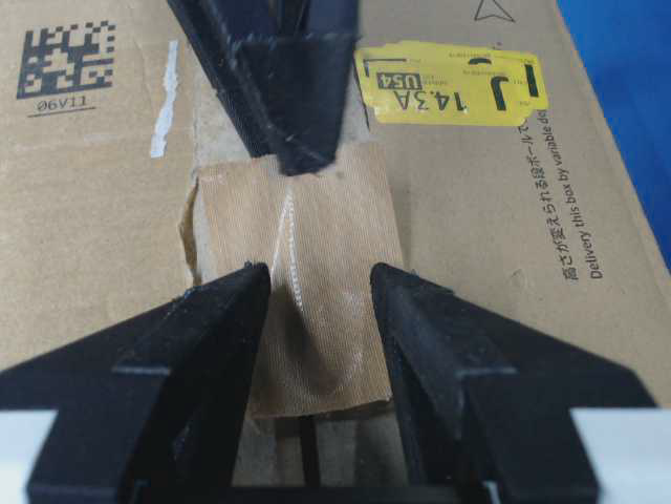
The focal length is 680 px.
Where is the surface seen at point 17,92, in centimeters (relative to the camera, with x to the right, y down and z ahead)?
(-10.0, -5.4, 21.6)

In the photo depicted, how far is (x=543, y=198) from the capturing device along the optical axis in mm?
187

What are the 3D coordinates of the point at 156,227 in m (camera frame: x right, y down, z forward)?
(-0.048, -0.010, 0.189)

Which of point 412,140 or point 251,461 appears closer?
point 251,461

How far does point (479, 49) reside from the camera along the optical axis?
0.217 m

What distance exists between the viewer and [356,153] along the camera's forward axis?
16.8 cm

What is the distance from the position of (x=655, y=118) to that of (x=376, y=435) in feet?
0.842

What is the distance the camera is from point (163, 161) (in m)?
0.201

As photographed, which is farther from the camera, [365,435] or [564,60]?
[564,60]

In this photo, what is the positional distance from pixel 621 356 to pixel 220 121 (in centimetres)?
12.9

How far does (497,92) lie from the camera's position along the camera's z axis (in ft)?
0.682

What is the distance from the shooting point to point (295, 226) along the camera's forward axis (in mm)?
162

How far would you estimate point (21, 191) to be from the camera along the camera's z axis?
0.647 ft

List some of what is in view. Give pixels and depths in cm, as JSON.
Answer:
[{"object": "tape", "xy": [315, 243], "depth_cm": 16.1}, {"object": "yellow sticker", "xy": [450, 85], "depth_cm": 20.8}]

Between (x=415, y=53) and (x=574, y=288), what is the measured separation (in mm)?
90

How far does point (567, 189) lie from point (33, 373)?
15.1 cm

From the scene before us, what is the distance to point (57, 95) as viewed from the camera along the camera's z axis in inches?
8.48
